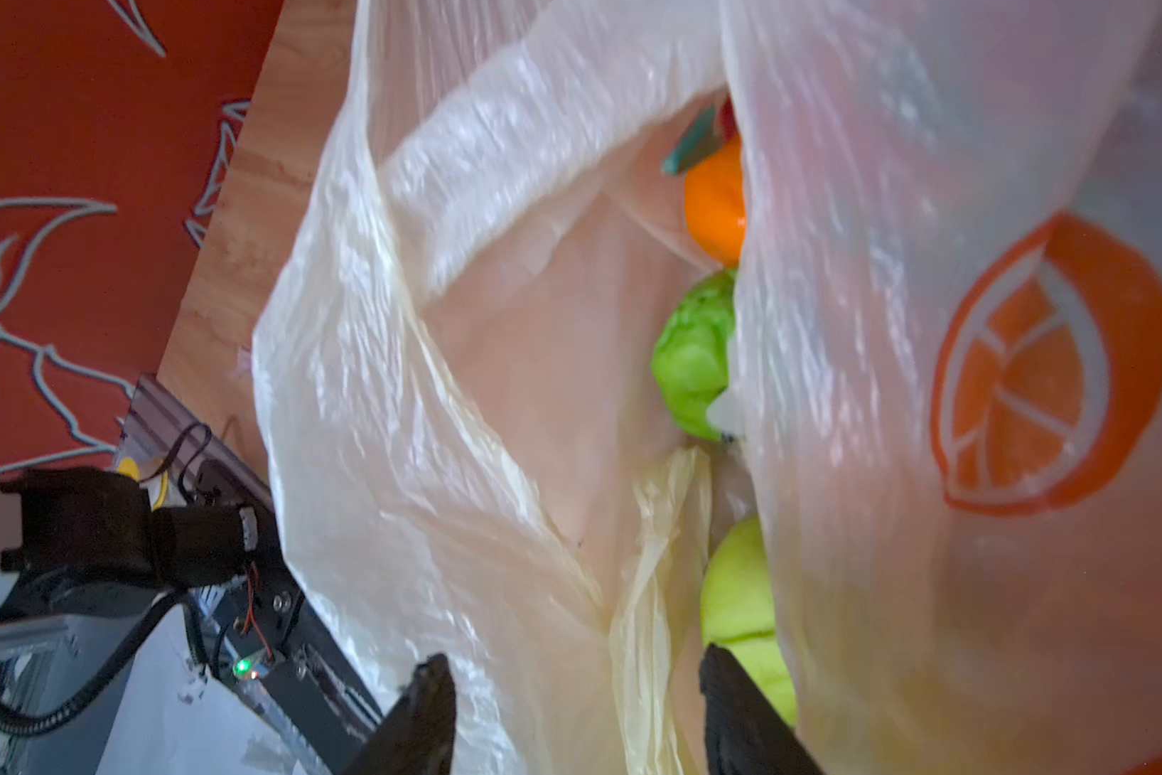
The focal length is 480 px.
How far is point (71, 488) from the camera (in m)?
0.311
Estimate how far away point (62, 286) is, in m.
0.505
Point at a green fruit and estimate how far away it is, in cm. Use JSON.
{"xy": [689, 364], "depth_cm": 19.0}
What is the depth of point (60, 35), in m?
0.452
